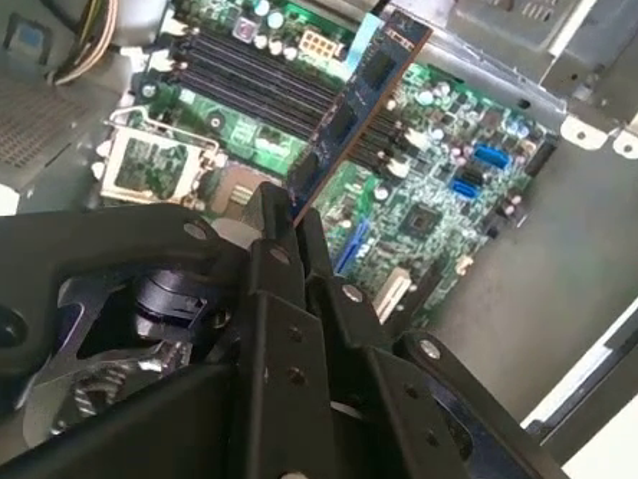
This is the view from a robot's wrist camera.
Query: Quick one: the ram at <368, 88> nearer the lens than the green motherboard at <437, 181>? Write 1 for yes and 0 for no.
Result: 1
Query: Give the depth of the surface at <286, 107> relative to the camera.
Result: I'd say 33.4 cm.
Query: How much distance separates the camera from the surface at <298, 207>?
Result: Roughly 15.0 cm.
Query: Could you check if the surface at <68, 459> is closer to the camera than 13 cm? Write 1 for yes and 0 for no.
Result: 1
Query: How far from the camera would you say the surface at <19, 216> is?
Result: Somewhere near 8.5 cm.
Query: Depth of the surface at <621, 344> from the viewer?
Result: 23.8 cm from the camera.
